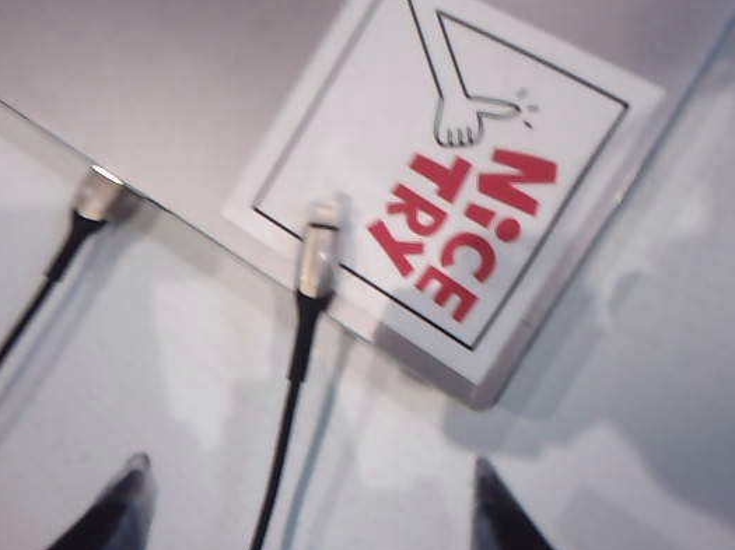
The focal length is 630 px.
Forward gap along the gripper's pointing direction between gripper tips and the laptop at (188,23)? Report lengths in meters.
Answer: 0.142m.
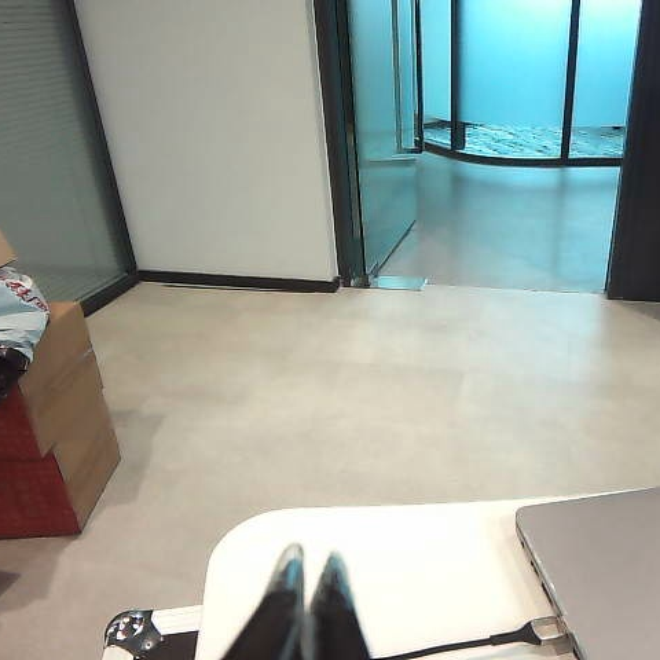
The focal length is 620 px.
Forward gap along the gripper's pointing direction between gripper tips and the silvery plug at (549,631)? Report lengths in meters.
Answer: 0.156m.
